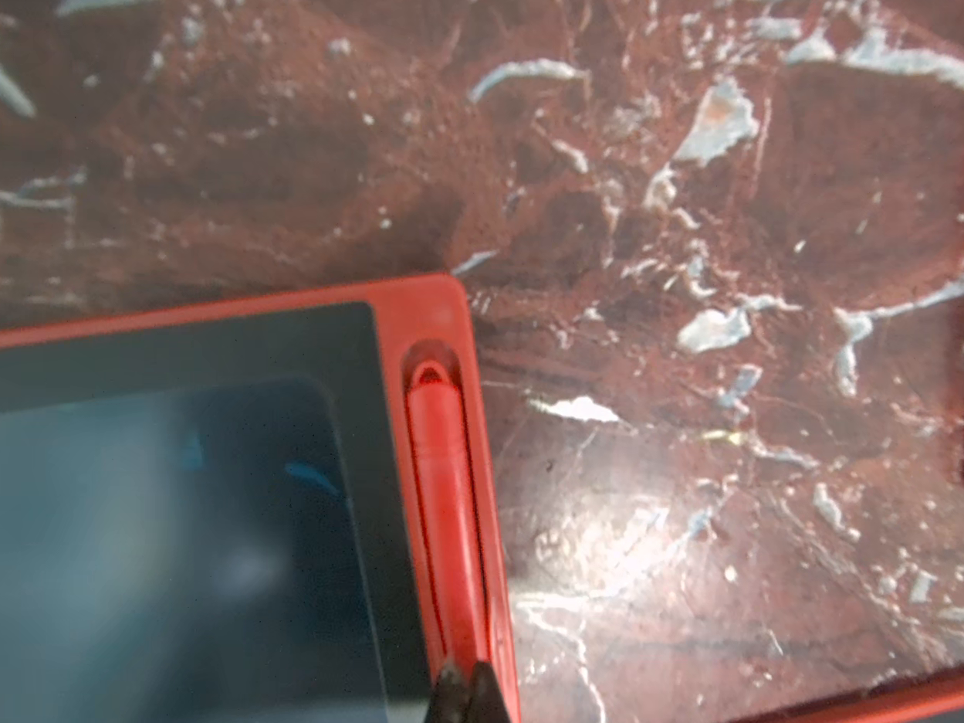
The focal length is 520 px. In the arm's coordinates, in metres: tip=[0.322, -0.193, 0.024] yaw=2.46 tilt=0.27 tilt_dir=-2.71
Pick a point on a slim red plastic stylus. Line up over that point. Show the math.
Slim red plastic stylus: at (441, 504)
Where the gripper would land: (459, 651)
Offset right in the picture ≈ -0.003 m
Offset up in the picture ≈ 0.032 m
Picture right, in the arm's axes = (cos(yaw), sin(yaw)) = (cos(2.46), sin(2.46)) = (-0.777, 0.630)
Picture up, in the arm's axes = (-sin(yaw), cos(yaw)) = (-0.630, -0.777)
Move = offset right × picture right + offset up × picture up = -0.003 × (-0.777, 0.630) + 0.032 × (-0.630, -0.777) = (-0.018, -0.027) m
Target = tip + move = (0.322, -0.193) + (-0.018, -0.027) = (0.304, -0.220) m
Length of the move = √((-0.018)² + (-0.027)²) = 0.032 m
Lined up to begin with (within 0.02 m)? 0.032 ≥ 0.02, so no
